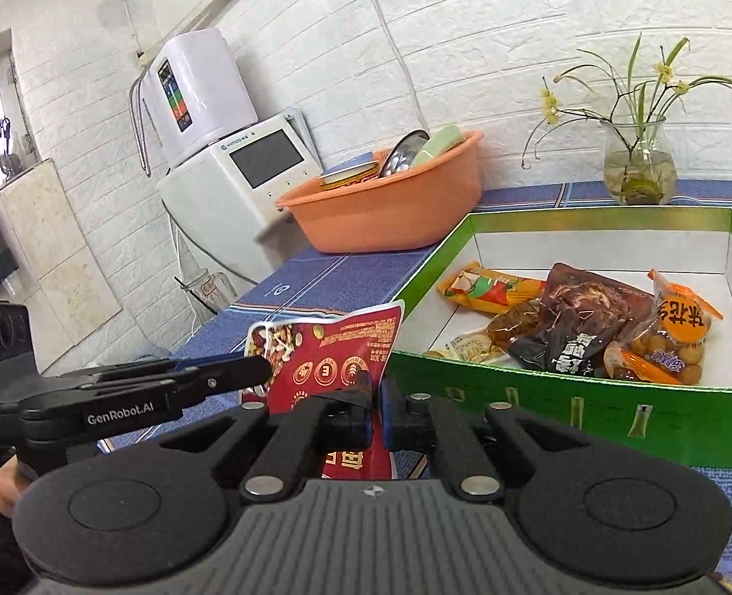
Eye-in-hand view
### What is the distance between point column 216, row 117 and point column 322, row 337, measured point to point, in cm?
71.0

### Is it the case that point column 454, row 519 lies farther from the camera than point column 649, row 149? (Y/N)
N.

### How far away from the viewer does point column 534, row 185 sit, in cm?
56.1

### Is the camera closer to point column 322, row 337 than to point column 327, row 63? (Y/N)
Y.

### How much farther from the camera is point column 216, row 117 than point column 612, row 239, in cm?
39.8

